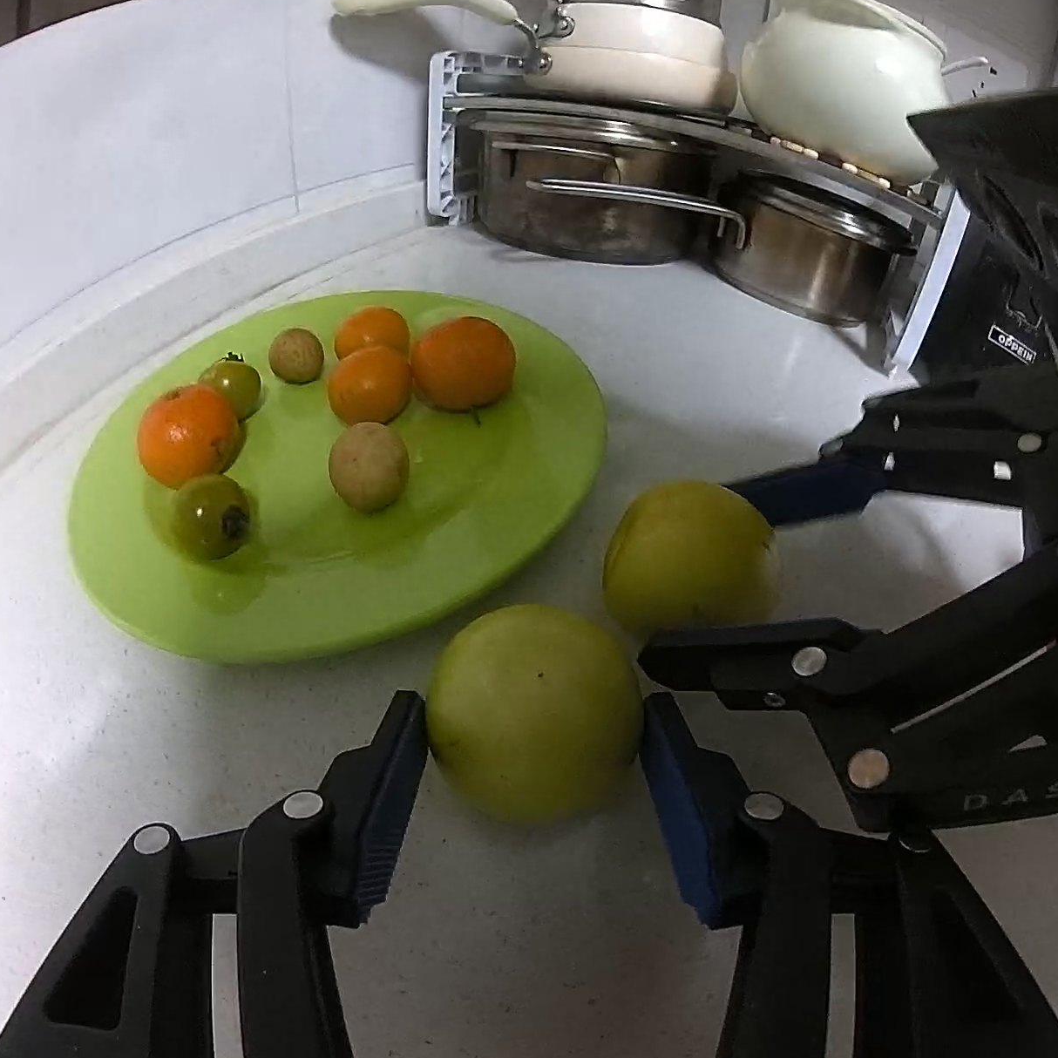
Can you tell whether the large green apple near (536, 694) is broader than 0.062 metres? nope
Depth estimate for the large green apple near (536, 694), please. 0.098 metres
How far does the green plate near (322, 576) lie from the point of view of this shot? 0.150 metres
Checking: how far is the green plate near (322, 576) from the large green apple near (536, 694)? 0.084 metres
